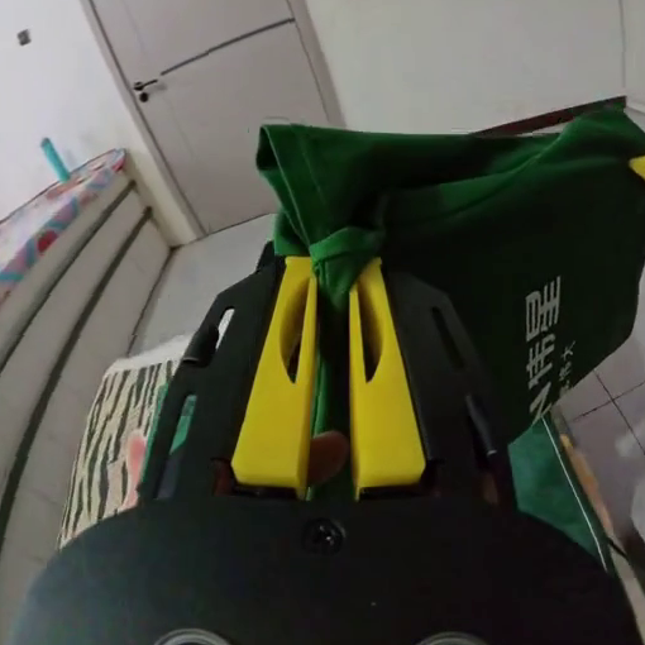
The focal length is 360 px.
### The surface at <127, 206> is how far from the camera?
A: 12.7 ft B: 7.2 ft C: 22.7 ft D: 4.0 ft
B

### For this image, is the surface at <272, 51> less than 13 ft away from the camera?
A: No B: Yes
B

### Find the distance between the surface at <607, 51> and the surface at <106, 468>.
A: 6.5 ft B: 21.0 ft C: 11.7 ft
C

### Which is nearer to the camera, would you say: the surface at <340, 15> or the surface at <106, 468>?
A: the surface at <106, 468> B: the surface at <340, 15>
A

